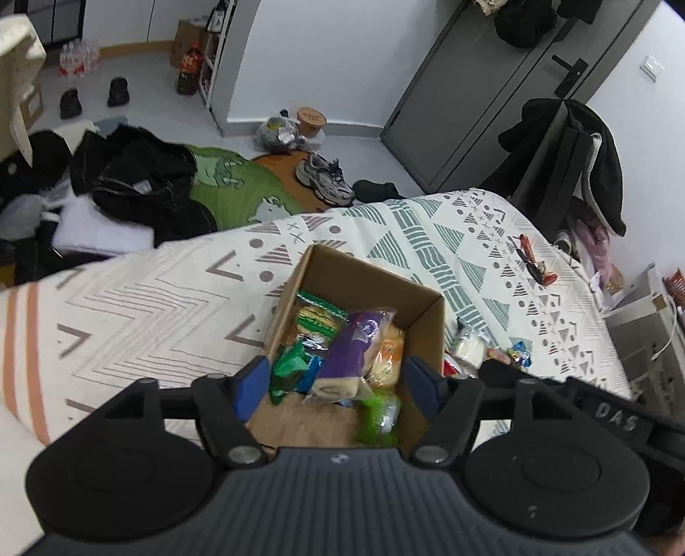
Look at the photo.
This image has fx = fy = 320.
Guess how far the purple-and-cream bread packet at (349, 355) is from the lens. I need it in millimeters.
297 millimeters

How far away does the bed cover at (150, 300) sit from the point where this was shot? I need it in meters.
0.297 meters

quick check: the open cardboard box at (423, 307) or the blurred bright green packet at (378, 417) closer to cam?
the blurred bright green packet

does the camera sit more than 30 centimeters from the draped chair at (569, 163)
yes

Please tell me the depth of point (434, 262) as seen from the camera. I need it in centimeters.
51.3 centimeters

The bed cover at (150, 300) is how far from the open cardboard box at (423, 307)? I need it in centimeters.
29.7 centimeters

